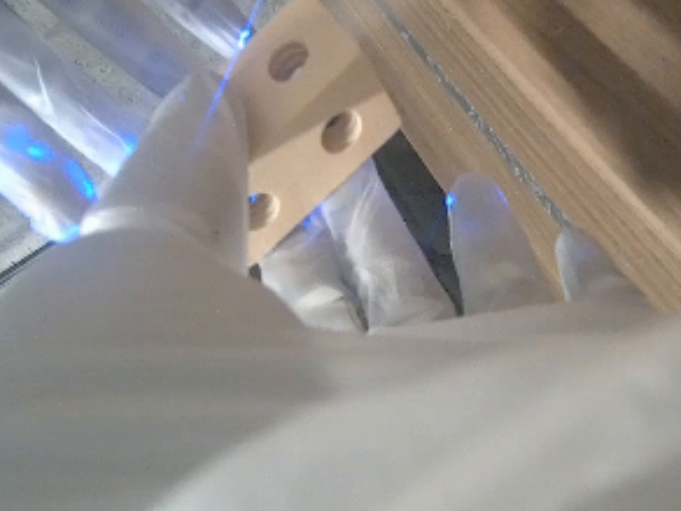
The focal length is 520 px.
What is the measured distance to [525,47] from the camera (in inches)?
9.16

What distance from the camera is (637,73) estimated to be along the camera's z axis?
6.50 inches

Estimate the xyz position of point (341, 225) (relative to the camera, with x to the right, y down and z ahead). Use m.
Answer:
(0.002, -0.008, 0.157)

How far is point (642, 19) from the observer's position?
15.1cm

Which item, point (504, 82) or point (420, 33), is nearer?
point (504, 82)

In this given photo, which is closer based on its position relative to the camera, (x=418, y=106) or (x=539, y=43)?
(x=539, y=43)

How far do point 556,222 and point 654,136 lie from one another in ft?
0.475

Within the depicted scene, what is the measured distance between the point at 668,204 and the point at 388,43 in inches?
14.20

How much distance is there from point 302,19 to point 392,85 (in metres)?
0.462

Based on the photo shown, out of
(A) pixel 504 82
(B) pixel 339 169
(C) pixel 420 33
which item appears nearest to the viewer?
(B) pixel 339 169

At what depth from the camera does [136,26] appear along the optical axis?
20.0cm

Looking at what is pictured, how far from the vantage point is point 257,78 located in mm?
140

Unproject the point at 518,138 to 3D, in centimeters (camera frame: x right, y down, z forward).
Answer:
(10.8, -6.4, 30.1)

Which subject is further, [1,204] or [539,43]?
[1,204]

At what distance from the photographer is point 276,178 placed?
5.49 inches

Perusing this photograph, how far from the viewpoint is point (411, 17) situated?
37.8 cm

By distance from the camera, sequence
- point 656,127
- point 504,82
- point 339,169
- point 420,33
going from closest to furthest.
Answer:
point 339,169 → point 656,127 → point 504,82 → point 420,33

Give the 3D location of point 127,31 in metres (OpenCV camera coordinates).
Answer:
(-0.072, -0.071, 0.200)

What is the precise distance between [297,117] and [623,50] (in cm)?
11.4

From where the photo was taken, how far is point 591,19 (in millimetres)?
175

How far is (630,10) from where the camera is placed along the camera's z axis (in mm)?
153

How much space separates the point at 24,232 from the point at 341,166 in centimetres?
92.6

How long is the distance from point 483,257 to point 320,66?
6.1 cm
